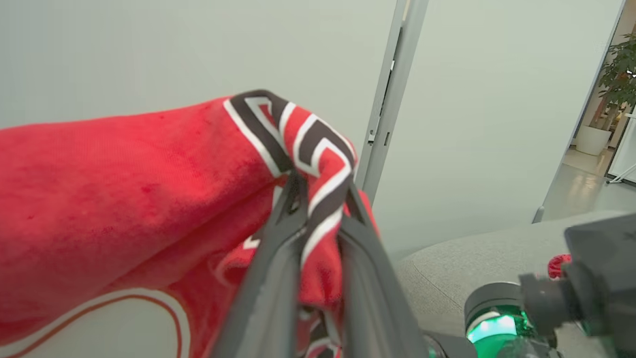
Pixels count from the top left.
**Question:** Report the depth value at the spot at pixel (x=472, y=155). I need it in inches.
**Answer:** 40.7

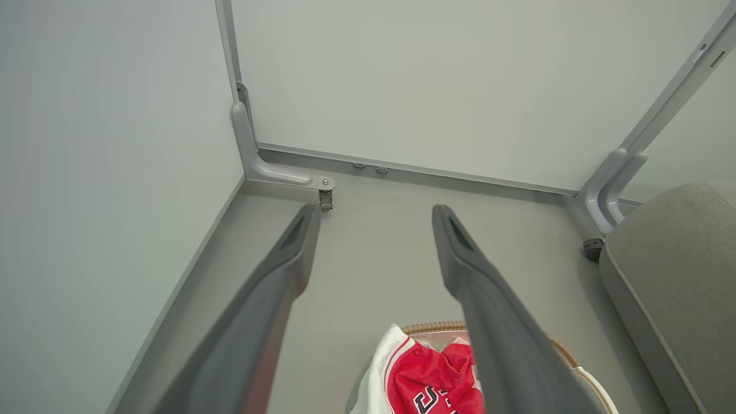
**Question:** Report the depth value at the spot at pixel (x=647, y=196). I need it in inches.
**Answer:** 33.0

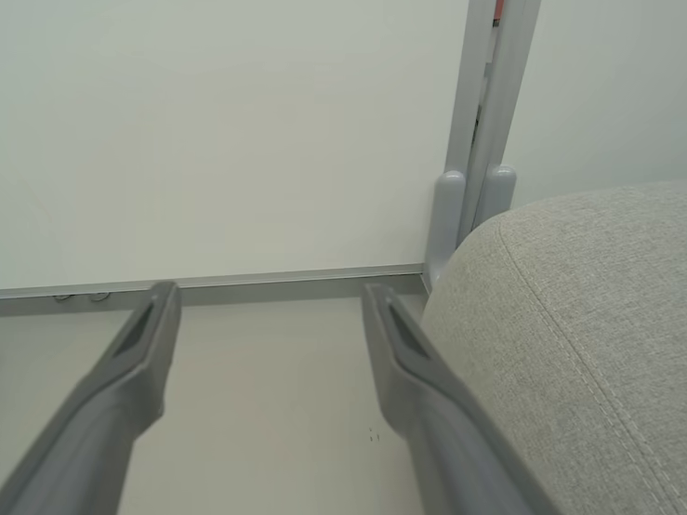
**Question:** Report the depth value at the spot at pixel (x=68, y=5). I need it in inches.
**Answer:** 19.7

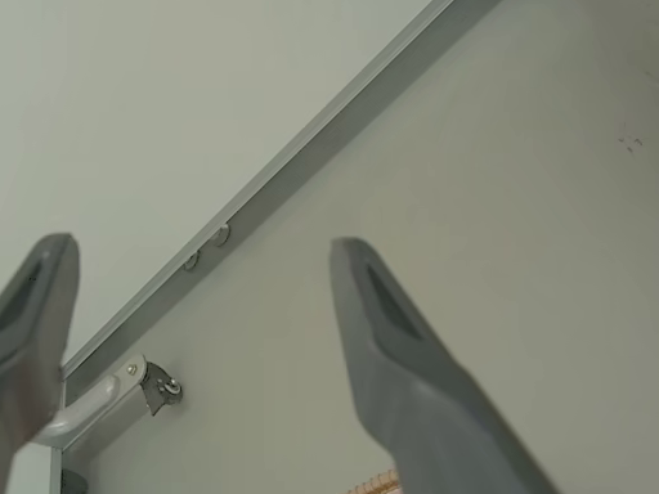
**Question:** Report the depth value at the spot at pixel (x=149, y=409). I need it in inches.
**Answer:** 37.6

